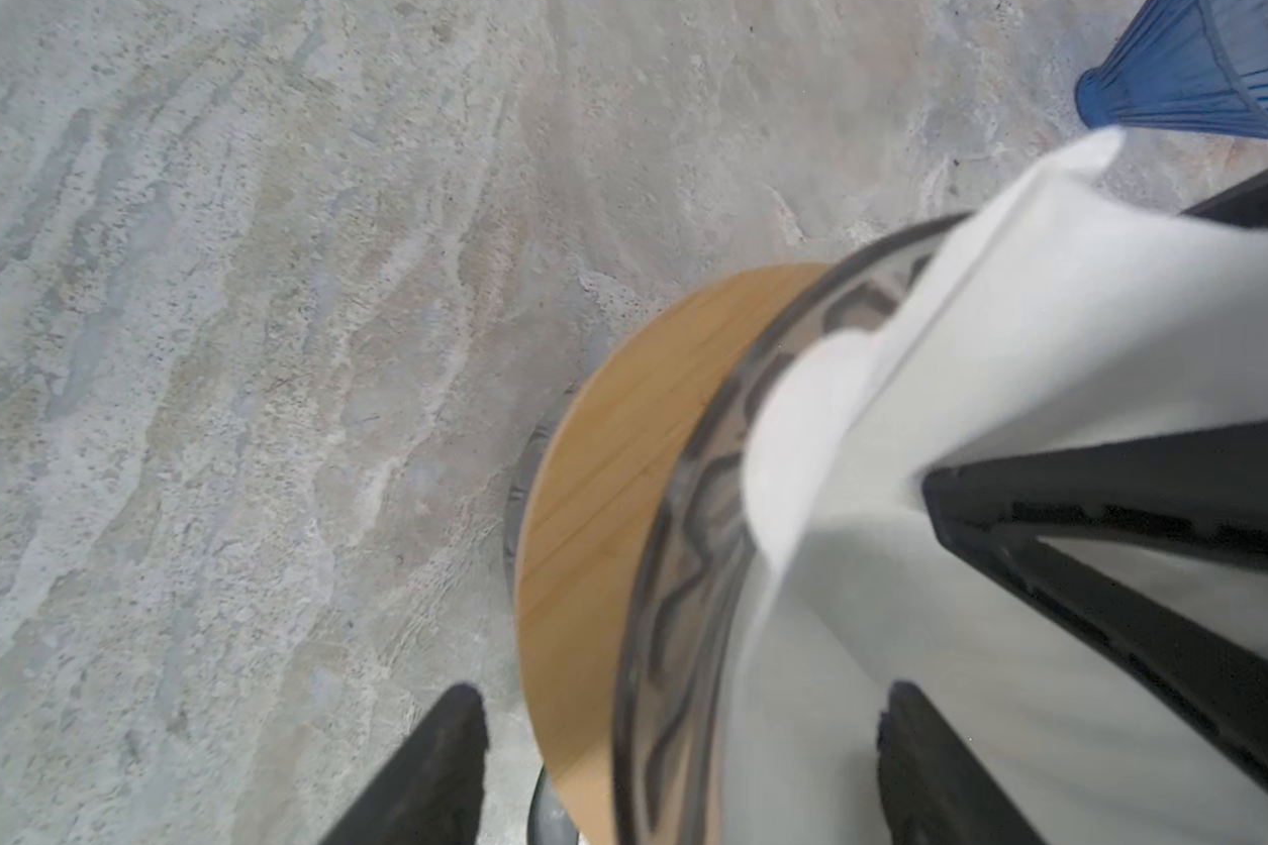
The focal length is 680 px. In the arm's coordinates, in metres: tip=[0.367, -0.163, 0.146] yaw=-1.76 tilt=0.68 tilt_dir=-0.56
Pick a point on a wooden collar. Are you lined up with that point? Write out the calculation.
Wooden collar: pixel (587, 528)
Spot straight below the gripper: (633, 663)
Offset right in the image ≈ -0.008 m
Offset up in the image ≈ 0.022 m
Image right, in the arm's axes = (cos(yaw), sin(yaw)) = (cos(-1.76), sin(-1.76)) = (-0.188, -0.982)
Image up, in the arm's axes = (-sin(yaw), cos(yaw)) = (0.982, -0.188)
Move = offset right · image right + offset up · image up = -0.008 · (-0.188, -0.982) + 0.022 · (0.982, -0.188) = (0.023, 0.004) m
Goal = tip + move = (0.367, -0.163) + (0.023, 0.004) = (0.390, -0.159) m
Length of the move = √(0.023² + 0.004²) = 0.023 m
Lined up (within 0.02 m)? 0.023 ≥ 0.02, so no
